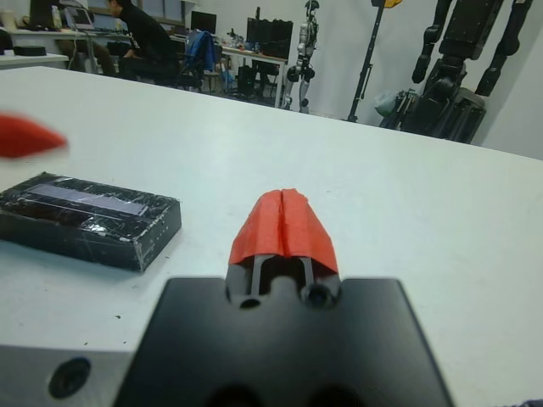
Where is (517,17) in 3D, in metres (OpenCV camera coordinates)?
(0.893, -0.763, 0.896)

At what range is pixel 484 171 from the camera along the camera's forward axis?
1.484 ft

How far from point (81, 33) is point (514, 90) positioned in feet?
10.13

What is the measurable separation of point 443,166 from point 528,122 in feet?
6.44

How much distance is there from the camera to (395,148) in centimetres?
48.8

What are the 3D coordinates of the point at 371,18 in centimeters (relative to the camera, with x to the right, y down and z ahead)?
(78.4, -173.1, 215.0)

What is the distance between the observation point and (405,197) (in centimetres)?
31.1

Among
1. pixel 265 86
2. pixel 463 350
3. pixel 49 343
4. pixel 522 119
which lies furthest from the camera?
pixel 265 86

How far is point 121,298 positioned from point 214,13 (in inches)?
142.28

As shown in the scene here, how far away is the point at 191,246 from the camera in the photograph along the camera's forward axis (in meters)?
0.19

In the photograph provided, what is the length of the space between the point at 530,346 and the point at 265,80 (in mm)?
3214

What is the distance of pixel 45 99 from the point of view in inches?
16.13

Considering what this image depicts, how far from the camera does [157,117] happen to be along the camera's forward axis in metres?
0.42

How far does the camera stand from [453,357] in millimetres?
143

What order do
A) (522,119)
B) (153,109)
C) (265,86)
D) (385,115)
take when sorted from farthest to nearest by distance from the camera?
(265,86) → (385,115) → (522,119) → (153,109)

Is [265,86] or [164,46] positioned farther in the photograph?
[265,86]

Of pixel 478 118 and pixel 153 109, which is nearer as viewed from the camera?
pixel 153 109

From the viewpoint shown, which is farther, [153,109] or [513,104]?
[513,104]

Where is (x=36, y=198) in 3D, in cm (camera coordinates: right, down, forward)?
(-16.2, -1.4, 16.6)

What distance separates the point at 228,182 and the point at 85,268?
0.15 m

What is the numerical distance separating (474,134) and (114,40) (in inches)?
122.85

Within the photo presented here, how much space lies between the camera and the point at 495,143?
191.2cm

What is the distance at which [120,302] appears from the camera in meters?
0.14
